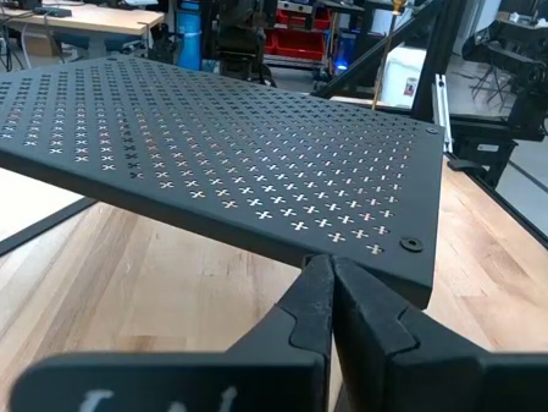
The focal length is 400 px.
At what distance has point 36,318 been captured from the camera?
0.273 m

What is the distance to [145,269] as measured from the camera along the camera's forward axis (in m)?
0.330

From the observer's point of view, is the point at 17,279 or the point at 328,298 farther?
the point at 17,279

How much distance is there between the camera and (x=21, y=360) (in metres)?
0.246

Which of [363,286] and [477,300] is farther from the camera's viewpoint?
[477,300]

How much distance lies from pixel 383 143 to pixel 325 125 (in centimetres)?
4.1

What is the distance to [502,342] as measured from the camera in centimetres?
29.7

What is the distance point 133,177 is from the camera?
17.5cm

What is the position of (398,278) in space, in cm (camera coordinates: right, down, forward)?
(4.3, 2.5, 13.3)

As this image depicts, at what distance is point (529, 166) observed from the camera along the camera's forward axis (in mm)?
2648

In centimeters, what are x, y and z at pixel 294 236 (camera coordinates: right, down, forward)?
(0.8, 1.1, 14.8)

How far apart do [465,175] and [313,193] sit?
1.659 ft

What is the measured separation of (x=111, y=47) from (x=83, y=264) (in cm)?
246.3

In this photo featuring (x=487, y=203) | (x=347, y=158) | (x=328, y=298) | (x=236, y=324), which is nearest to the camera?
(x=328, y=298)

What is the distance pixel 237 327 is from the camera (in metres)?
0.287

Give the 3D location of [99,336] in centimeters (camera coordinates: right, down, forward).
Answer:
(-11.5, 8.7, 26.8)

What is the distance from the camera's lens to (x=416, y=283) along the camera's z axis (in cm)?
13.3

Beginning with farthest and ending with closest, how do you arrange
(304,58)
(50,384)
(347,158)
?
(304,58) → (347,158) → (50,384)

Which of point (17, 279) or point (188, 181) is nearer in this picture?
point (188, 181)

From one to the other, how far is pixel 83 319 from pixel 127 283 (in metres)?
0.044

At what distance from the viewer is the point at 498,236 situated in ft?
1.451

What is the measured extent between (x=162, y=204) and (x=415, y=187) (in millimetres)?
119

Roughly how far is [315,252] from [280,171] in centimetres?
6.0
